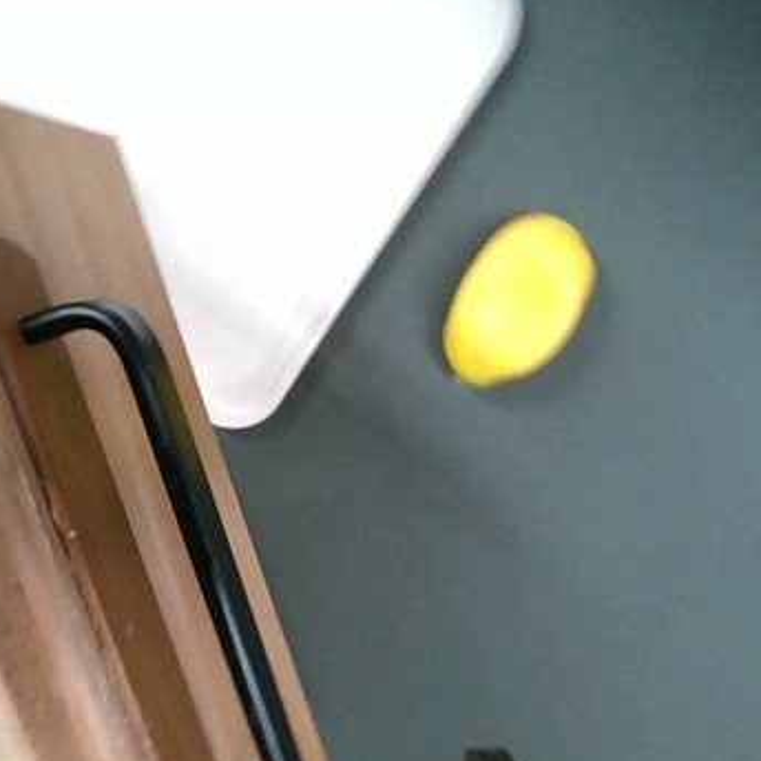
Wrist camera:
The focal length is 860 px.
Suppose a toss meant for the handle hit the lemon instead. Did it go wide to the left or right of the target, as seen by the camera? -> right
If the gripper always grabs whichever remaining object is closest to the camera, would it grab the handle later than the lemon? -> no
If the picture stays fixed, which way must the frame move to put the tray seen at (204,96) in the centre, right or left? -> left
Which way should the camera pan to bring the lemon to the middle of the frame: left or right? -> right
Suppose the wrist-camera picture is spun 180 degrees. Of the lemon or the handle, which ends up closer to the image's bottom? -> the lemon
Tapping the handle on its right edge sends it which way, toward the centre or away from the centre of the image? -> away from the centre
